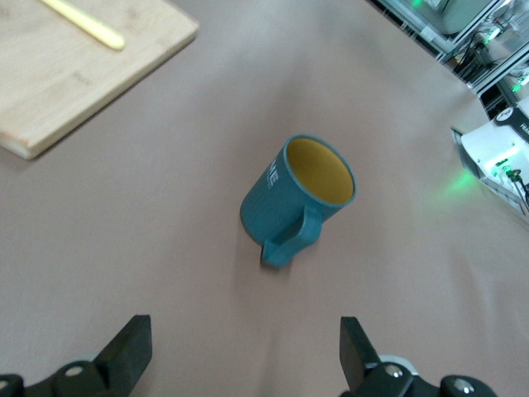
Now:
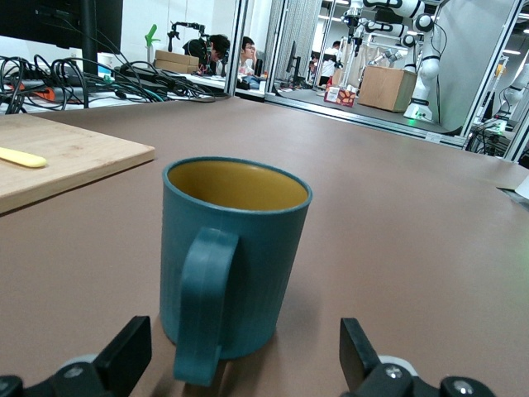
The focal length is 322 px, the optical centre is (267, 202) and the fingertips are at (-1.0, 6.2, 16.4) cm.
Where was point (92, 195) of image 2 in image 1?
[155, 89]
